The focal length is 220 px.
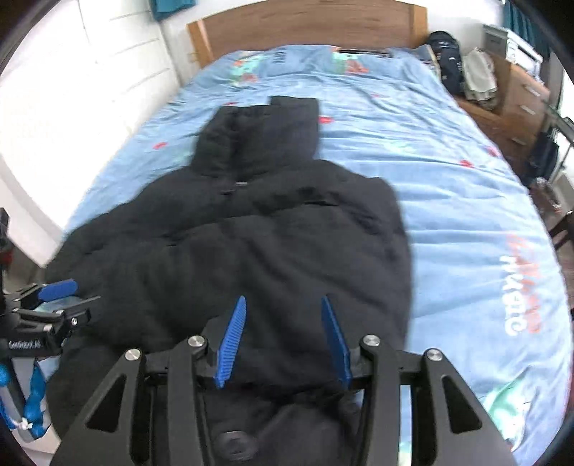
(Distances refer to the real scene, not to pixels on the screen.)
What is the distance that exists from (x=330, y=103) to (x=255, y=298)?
634 mm

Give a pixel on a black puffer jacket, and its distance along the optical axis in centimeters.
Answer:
(250, 229), 22.1 centimeters

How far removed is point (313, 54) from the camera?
832mm

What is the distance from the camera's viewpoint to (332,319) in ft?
0.302

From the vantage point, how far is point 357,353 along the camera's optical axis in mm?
70

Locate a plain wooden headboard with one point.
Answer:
(308, 25)

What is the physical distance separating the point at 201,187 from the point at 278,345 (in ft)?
0.961

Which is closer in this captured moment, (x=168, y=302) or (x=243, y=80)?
(x=168, y=302)

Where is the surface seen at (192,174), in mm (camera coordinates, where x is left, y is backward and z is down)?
(173, -379, -129)

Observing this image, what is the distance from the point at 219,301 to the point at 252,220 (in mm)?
92

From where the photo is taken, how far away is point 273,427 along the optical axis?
13.2 centimetres

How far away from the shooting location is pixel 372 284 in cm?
18.3

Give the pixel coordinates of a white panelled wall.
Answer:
(72, 89)

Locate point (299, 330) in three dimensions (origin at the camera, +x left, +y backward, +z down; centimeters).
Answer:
(-1.2, -15.4, 6.5)

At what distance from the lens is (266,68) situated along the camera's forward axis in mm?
862

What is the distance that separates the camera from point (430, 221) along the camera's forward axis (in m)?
0.296

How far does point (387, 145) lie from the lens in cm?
41.9

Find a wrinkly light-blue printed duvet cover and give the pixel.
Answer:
(430, 186)

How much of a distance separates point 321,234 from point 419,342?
175 mm

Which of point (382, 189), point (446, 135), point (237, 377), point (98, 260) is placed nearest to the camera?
point (237, 377)

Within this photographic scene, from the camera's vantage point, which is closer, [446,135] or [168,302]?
[168,302]
